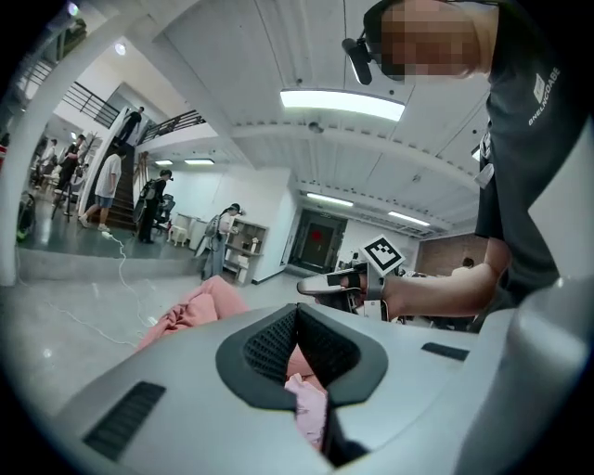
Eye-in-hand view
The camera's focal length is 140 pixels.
Looking from the camera, how much further away is the point at (x=382, y=136) than the point at (x=222, y=287), in metres? Roughly is fine. Reply in plain English.

1.2m behind.

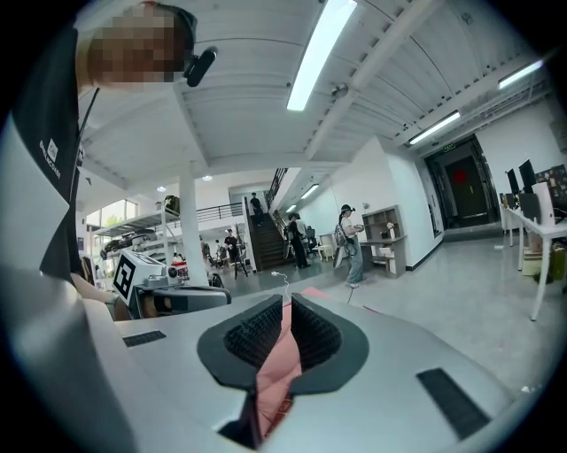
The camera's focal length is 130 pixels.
Looking from the camera, how much further away is the point at (x=326, y=228) than the point at (x=237, y=164), in metres? Roughly is fine. Reply in plain English.

2.4m behind.

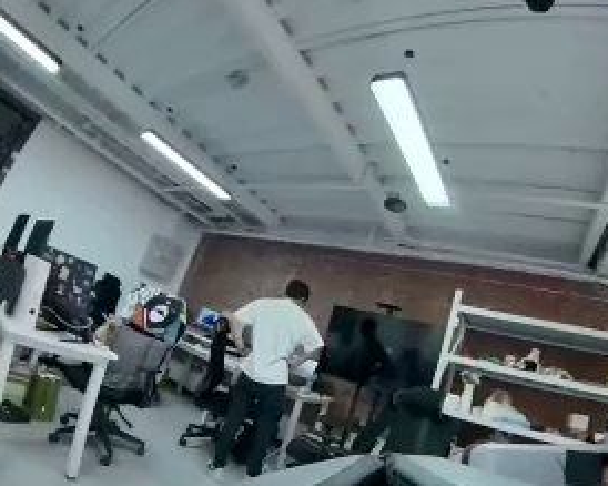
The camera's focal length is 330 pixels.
Looking from the camera, how much further away is the point at (x=305, y=145) than the point at (x=507, y=32), in metres? Roughly is fine. Reply in plain English.

2.0m behind.

